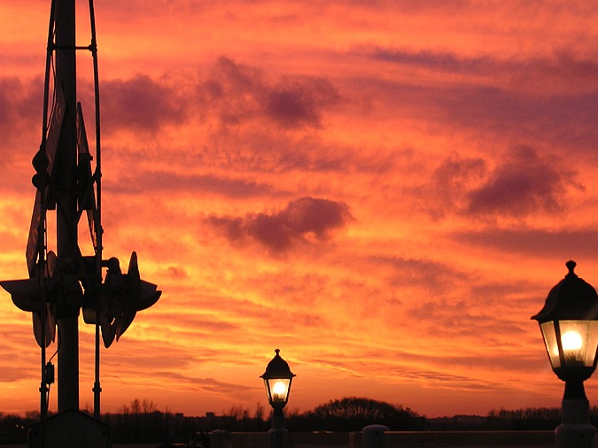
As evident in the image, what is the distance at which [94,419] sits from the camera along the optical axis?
1624 centimetres

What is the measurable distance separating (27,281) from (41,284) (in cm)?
60

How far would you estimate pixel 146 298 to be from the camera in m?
19.9

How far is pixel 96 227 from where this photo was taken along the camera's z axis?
64.4ft

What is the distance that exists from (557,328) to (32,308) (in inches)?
419

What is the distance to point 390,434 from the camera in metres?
26.0

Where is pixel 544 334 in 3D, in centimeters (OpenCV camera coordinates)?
(256, 115, 1199)

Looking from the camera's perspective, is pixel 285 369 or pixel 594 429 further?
pixel 285 369

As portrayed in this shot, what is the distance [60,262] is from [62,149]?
210cm

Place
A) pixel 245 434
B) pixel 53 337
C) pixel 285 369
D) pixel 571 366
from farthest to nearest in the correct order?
1. pixel 245 434
2. pixel 285 369
3. pixel 53 337
4. pixel 571 366

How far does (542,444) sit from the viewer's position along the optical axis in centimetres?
2673

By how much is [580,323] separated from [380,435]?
11195 millimetres

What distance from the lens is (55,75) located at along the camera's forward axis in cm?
2063

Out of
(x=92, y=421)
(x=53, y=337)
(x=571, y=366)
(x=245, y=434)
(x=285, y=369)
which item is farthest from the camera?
(x=245, y=434)

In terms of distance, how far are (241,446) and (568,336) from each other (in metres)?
25.8

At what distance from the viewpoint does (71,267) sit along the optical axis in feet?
63.8

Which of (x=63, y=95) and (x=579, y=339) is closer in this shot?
(x=579, y=339)

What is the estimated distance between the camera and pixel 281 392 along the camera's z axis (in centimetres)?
2692

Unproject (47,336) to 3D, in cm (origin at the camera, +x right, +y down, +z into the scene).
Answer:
(-425, 189, 1945)

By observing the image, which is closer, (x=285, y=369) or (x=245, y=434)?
(x=285, y=369)

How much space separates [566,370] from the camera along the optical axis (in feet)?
38.4

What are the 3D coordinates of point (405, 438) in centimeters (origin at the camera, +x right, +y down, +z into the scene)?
(246, 498, 2665)

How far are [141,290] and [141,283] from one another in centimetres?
13
